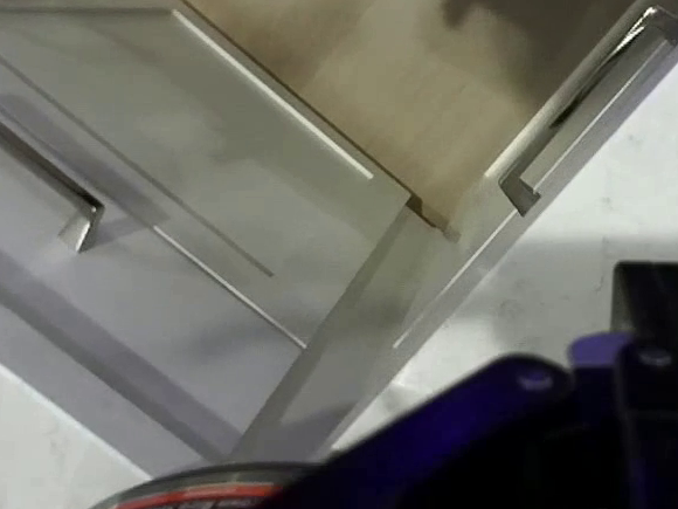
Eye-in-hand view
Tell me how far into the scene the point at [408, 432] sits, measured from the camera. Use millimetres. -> 109 mm
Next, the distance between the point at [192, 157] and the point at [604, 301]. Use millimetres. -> 536 mm
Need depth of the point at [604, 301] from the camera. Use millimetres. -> 360 mm
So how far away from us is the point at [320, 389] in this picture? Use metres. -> 0.634 m
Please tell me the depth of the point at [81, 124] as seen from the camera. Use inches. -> 28.9 in
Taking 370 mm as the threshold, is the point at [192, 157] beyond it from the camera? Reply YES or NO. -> YES
